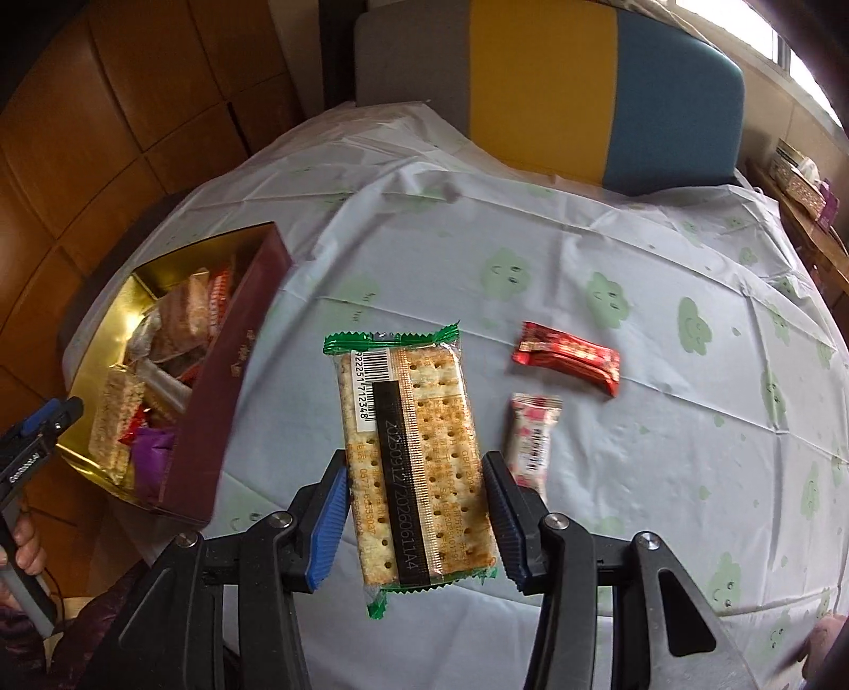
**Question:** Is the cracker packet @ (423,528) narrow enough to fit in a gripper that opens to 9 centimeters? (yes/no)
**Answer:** Yes.

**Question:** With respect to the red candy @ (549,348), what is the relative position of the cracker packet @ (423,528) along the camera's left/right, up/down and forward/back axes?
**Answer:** Left by 9.0 centimeters / down by 6.6 centimeters / back by 11.4 centimeters.

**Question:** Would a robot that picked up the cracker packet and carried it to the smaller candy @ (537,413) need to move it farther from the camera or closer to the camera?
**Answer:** Farther.

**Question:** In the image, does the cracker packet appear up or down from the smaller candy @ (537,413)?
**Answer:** Down.

